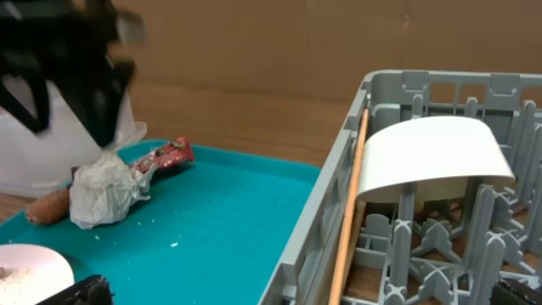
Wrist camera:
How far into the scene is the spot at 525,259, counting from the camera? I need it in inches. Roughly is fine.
about 12 inches
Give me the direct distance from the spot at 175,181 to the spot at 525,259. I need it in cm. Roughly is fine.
about 37 centimeters
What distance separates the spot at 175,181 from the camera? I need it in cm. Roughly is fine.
about 48 centimeters
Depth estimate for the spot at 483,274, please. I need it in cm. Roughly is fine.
about 22 centimeters
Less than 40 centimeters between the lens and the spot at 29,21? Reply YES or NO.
YES
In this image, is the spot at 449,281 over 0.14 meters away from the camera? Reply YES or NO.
YES
